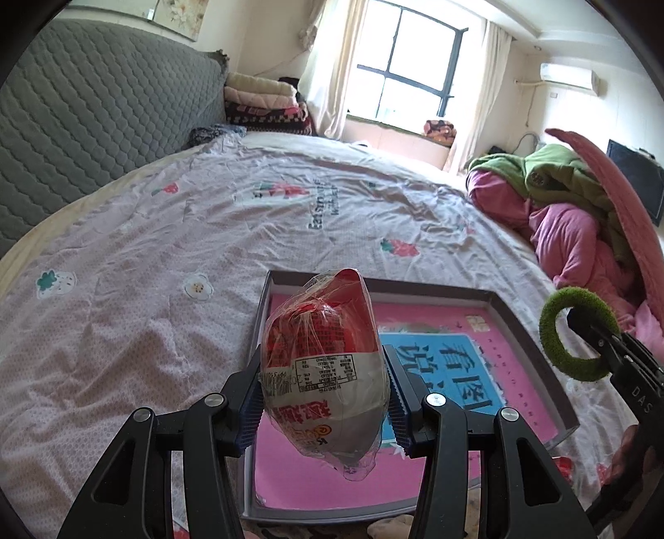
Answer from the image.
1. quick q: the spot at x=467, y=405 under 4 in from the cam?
no
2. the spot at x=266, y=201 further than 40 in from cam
no
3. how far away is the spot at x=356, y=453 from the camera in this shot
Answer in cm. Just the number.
7.5
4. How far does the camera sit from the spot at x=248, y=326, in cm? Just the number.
23.1
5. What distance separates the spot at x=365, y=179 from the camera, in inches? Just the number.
26.4
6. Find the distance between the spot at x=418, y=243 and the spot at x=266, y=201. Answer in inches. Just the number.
11.4
